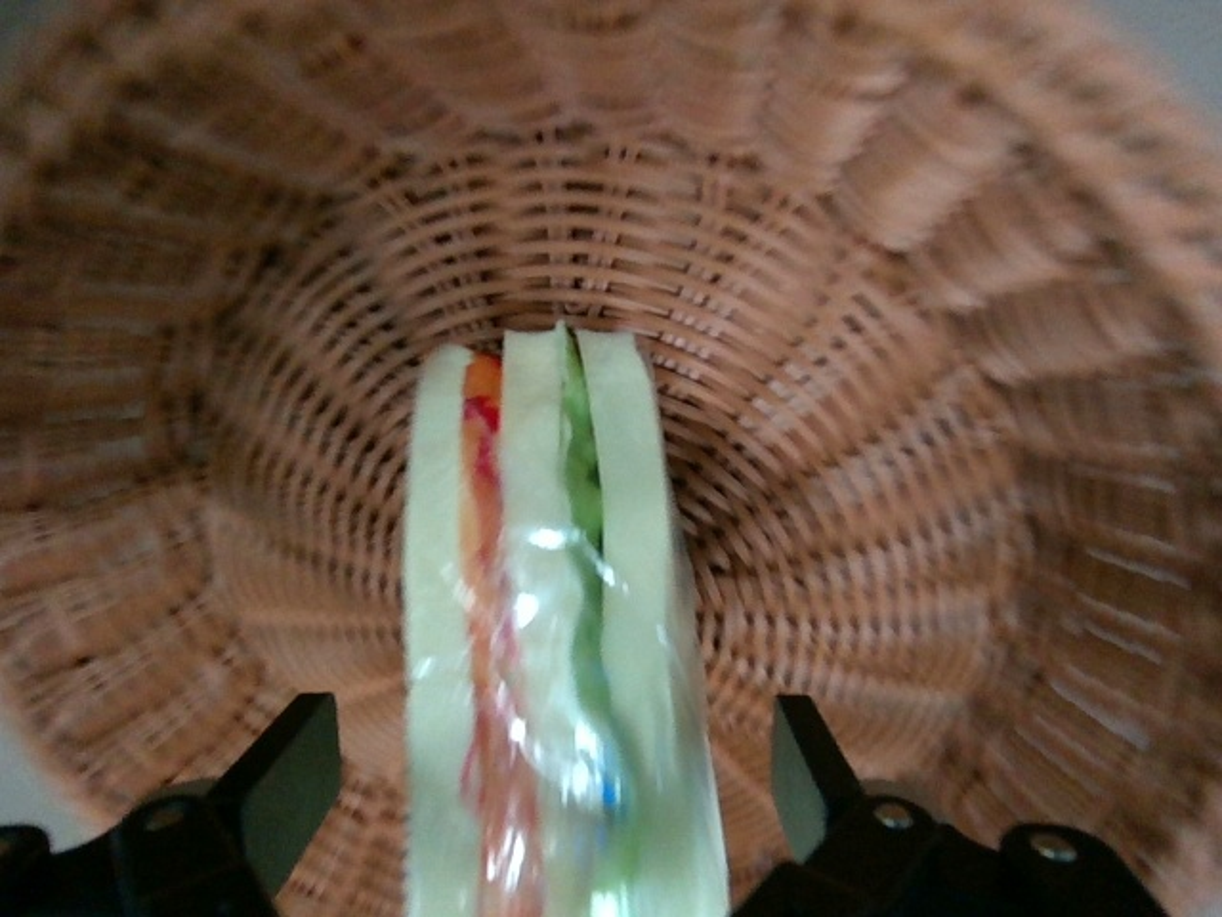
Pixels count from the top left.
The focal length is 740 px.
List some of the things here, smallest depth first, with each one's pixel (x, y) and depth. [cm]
1. wrapped sandwich: [560, 753]; 12.1 cm
2. brown wicker basket: [925, 297]; 14.9 cm

